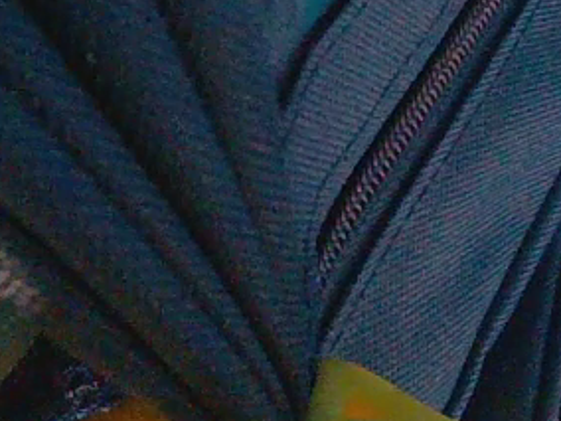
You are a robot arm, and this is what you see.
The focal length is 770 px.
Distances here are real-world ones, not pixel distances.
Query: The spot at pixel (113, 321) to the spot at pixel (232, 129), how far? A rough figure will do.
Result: 2 centimetres or so.
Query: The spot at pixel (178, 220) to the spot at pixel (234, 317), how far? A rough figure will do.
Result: 1 centimetre or so.
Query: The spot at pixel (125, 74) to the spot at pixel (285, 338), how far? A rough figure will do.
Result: 3 centimetres or so.
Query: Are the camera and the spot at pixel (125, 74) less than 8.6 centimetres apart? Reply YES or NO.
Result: YES
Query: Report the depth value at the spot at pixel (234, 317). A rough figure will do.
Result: The camera is 7 centimetres from the spot at pixel (234, 317).
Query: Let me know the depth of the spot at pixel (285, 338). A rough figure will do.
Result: It's 8 centimetres away.
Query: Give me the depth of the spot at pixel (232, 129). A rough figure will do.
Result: Depth: 7 centimetres.
